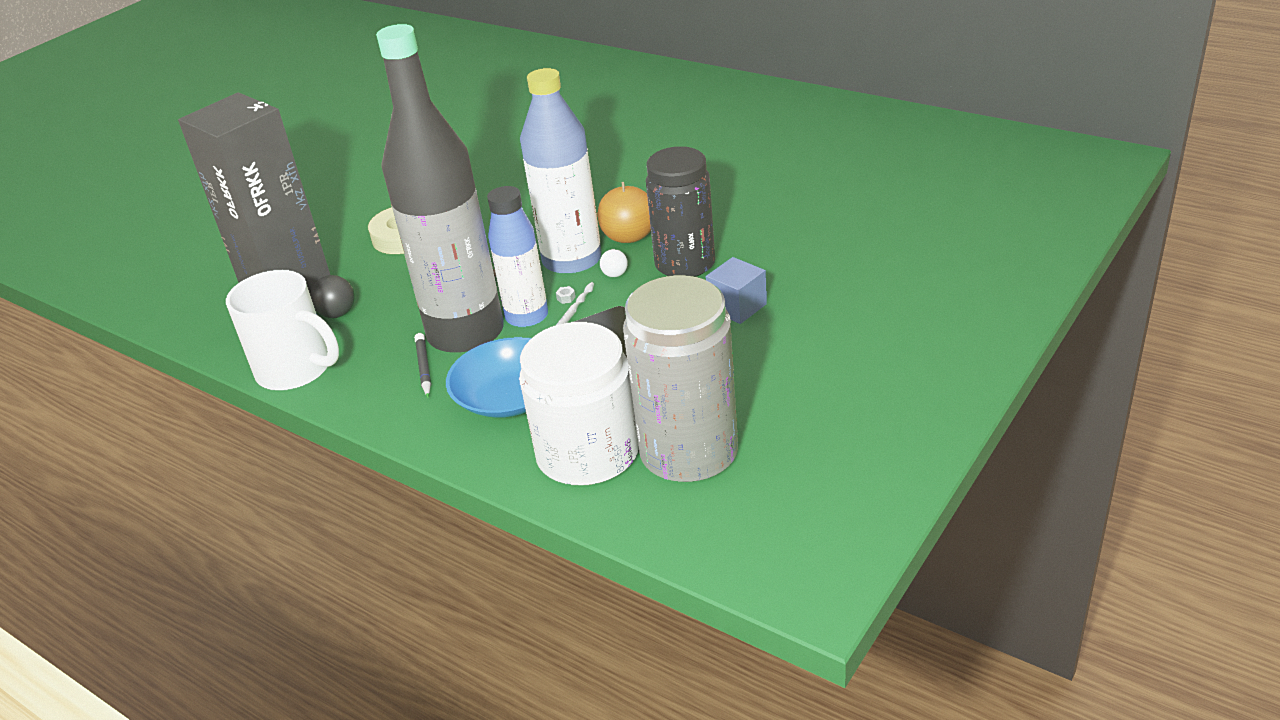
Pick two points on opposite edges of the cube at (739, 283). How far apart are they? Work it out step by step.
Physical span ≈ 5.3 cm
Opposite edges: (725, 263), (757, 309)
Span in pixels = √((757 - 725)² + (309 - 263)²) = 56 px
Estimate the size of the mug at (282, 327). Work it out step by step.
Physical span ≈ 11.1 cm
Opposite edges: (262, 273), (304, 383)
Span in pixels = √((304 - 262)² + (383 - 273)²) = 118 px
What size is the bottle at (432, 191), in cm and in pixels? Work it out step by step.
Physical span ≈ 30.4 cm
Opposite edges: (391, 26), (472, 348)
Span in pixels = √((472 - 391)² + (348 - 26)²) = 332 px
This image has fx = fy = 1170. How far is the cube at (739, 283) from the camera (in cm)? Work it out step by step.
Depth = focal length × physical span / span in pixels = 1170 × 5.3 / 56 = 110.7 cm
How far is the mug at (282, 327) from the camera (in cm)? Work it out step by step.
Depth = focal length × physical span / span in pixels = 1170 × 11.1 / 118 = 110.1 cm
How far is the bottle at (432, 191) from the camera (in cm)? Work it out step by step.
Depth = focal length × physical span / span in pixels = 1170 × 30.4 / 332 = 107.1 cm
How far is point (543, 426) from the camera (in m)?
0.91
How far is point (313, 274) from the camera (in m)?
1.17
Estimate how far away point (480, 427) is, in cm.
101.6
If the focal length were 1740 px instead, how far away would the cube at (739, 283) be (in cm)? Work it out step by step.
Depth = focal length × physical span / span in pixels = 1740 × 5.3 / 56 = 164.7 cm
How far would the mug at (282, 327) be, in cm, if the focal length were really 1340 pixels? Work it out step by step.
Depth = focal length × physical span / span in pixels = 1340 × 11.1 / 118 = 126.1 cm
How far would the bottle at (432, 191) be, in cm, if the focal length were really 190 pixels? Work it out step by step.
Depth = focal length × physical span / span in pixels = 190 × 30.4 / 332 = 17.4 cm
